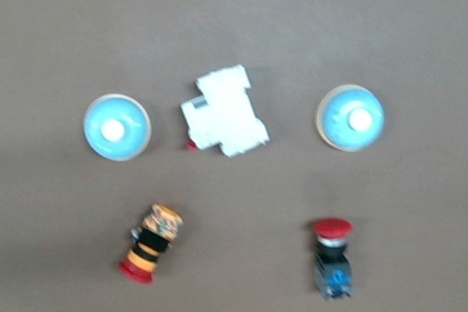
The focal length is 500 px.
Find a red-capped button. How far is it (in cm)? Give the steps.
Pixel: (330, 227)
Opposite edges: (313, 228), (352, 228)
Apparent size = 352 - 313 = 39 px
Actual size ~ 3.8 cm
Depth = focal length * actual size / apparent size = 500 * 3.8 / 39 = 48.7 cm
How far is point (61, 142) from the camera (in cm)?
49.8
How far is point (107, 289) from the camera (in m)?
0.535
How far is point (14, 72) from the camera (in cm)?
48.1
